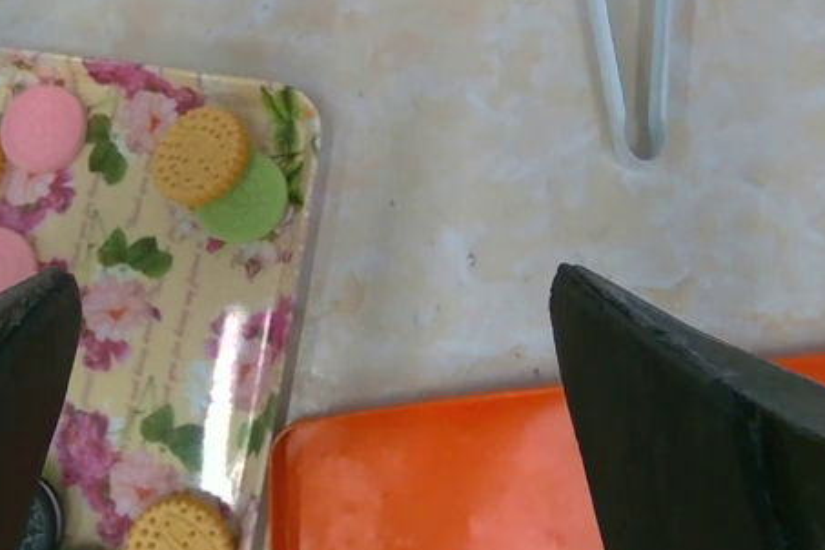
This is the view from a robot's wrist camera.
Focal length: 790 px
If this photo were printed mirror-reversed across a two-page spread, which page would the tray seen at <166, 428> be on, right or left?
right
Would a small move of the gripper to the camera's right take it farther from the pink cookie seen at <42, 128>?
yes
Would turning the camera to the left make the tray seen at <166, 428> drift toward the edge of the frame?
no
